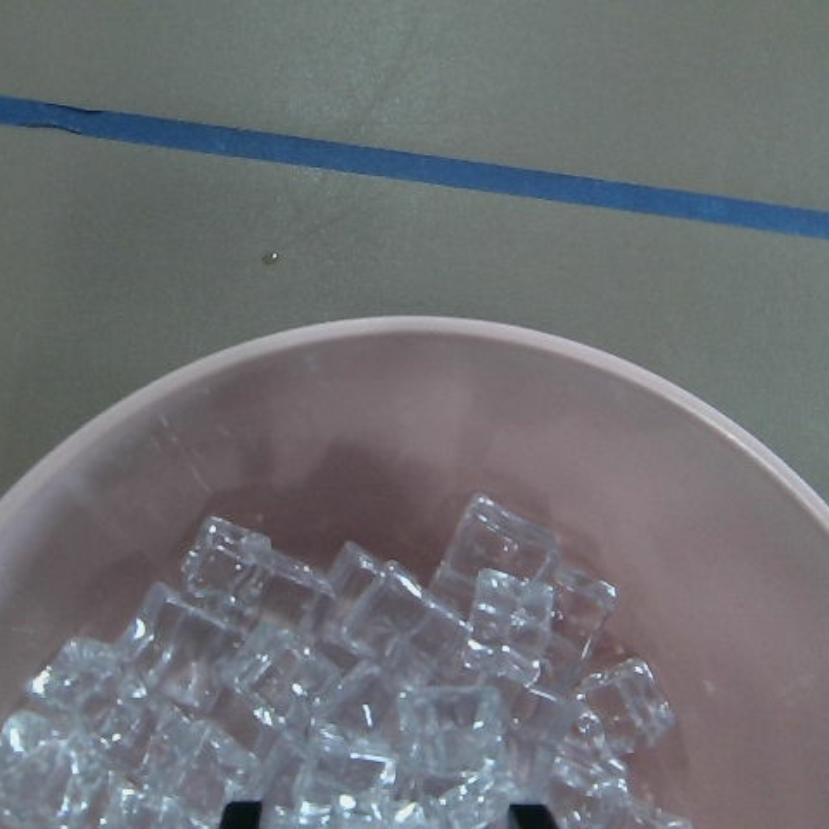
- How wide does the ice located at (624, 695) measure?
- Around 17 mm
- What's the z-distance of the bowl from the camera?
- Around 191 mm
